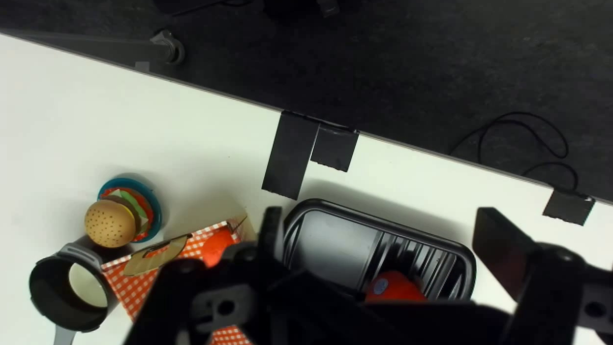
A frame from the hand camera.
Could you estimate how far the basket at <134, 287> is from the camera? Along the camera's viewing axis, the basket at <134, 287> is 45.9 centimeters out.
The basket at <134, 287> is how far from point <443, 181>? A string stretched from point <443, 181> to the basket at <134, 287> would measure 40.9 centimeters.
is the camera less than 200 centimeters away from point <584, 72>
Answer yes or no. yes
